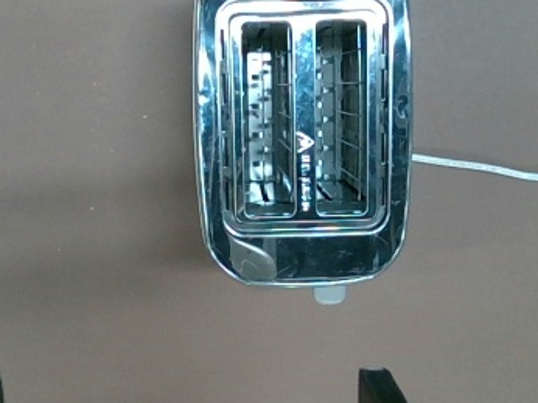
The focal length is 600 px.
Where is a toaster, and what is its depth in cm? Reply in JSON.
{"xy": [302, 106], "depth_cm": 43.5}
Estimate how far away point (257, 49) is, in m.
0.477
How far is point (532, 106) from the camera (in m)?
0.603
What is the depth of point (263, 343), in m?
0.642
